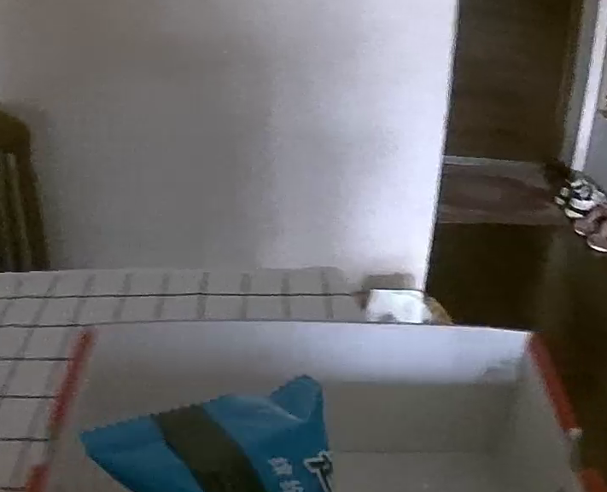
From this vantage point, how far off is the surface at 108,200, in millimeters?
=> ~1266 mm.
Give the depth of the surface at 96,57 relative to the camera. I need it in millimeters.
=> ~1124 mm.
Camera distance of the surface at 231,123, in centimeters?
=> ~121.2 cm.
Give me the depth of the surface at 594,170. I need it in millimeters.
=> ~2736 mm.
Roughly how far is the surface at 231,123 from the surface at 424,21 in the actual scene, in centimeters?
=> ~41.7 cm.
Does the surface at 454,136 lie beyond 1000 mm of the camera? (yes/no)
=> Yes.
